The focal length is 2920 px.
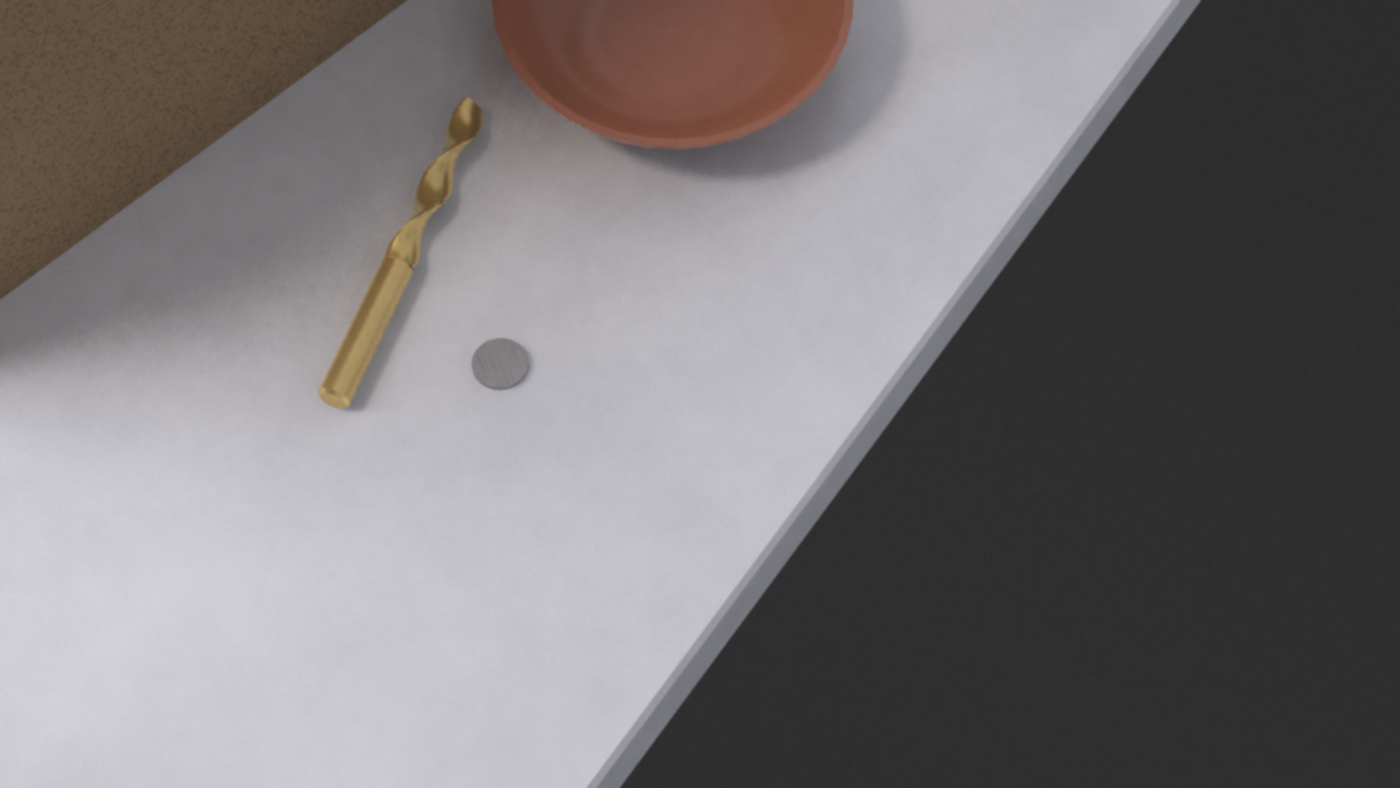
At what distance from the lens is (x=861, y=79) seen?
98.9 centimetres

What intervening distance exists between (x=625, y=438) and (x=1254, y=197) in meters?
1.178

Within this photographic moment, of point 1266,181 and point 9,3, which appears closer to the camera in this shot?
point 9,3

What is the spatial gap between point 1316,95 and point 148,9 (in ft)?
4.317

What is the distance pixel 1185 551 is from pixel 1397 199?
1.044ft

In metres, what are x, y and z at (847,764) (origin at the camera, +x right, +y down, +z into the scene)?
(0.092, 0.230, 1.815)

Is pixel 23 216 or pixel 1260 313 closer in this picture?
pixel 23 216

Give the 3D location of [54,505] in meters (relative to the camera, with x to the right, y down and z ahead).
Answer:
(-0.201, 0.035, 0.909)

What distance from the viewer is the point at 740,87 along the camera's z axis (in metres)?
0.982

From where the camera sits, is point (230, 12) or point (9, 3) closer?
point (9, 3)

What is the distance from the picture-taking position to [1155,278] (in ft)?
6.515

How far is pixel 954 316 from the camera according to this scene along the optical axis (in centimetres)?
96.0

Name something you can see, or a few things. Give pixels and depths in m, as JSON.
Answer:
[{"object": "coin", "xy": [500, 364], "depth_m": 0.932}]

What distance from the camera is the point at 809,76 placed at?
96.5 cm

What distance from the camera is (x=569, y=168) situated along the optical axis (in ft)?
3.184

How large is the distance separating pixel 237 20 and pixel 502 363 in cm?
13.9

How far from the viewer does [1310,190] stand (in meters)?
2.021

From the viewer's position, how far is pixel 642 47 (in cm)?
98.9
